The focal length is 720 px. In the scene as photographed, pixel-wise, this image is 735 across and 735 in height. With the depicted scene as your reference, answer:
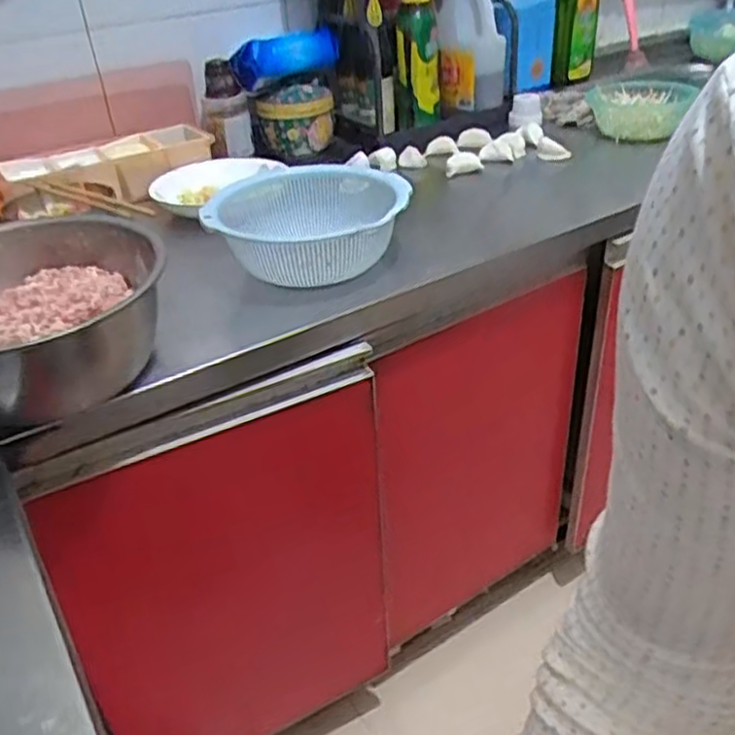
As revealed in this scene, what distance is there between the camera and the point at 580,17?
1.419 meters

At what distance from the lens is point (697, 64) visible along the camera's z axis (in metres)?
1.641

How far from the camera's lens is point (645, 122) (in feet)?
3.762

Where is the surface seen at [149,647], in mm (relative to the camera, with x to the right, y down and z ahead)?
(-278, 357, 915)

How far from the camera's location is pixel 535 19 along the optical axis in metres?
1.366

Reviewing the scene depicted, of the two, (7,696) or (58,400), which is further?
(58,400)

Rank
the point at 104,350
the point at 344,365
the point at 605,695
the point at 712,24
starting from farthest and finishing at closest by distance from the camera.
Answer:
the point at 712,24, the point at 344,365, the point at 104,350, the point at 605,695

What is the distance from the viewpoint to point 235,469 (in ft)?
2.655

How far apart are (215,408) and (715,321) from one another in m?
0.569

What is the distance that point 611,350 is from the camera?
1.062 m

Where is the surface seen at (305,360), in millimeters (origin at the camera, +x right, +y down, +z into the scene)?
(-66, -8, 768)

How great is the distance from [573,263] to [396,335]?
0.303 meters

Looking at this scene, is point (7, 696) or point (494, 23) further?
point (494, 23)

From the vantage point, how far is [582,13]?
1420 mm

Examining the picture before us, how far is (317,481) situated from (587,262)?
0.465 meters

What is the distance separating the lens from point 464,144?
3.799 ft

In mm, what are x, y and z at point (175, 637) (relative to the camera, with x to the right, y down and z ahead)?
(-247, 348, 926)

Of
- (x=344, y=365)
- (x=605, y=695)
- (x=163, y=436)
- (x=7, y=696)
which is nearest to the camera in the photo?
(x=605, y=695)

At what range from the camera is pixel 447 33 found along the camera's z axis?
1196 millimetres

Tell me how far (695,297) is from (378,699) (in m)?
1.144

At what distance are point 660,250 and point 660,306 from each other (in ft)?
0.065

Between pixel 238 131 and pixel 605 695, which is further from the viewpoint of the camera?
pixel 238 131

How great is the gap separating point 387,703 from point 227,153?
0.941 m
